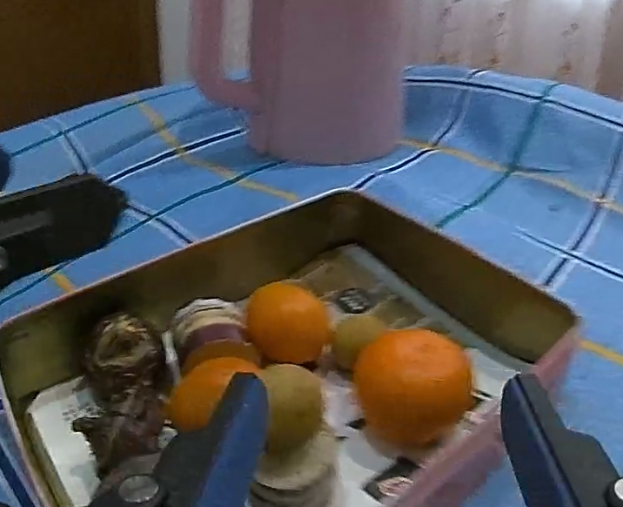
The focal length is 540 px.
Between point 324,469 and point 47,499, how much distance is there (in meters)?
0.087

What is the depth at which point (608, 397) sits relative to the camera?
8.22 inches

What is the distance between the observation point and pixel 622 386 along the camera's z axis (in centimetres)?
21.3

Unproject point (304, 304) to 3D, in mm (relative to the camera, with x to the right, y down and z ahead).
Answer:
(-3, 22, 227)

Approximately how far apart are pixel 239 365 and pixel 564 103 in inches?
14.20

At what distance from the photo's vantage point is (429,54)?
105.1 cm

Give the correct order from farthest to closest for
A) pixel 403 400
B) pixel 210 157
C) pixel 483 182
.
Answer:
pixel 210 157 → pixel 483 182 → pixel 403 400

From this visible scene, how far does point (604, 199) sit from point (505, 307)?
0.194 metres

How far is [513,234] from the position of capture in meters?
0.327

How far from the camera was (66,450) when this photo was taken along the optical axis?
0.632ft

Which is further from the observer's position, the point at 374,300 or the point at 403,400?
the point at 374,300

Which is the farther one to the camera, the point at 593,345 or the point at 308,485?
the point at 593,345

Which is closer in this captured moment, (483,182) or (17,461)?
(17,461)

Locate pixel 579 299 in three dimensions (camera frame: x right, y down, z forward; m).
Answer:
(0.147, 0.026, 0.269)

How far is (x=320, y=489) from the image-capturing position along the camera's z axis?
0.537 ft

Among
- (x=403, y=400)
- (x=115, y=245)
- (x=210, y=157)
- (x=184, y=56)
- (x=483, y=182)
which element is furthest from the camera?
(x=184, y=56)

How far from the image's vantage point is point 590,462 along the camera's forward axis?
7.8 cm

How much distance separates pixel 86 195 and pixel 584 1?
1.286 meters

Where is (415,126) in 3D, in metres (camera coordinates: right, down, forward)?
(0.095, -0.117, 0.478)

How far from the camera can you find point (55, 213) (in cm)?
11.7

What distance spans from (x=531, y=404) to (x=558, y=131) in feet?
1.191

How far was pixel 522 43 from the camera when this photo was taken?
111.8cm

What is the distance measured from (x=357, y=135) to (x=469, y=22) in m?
0.762
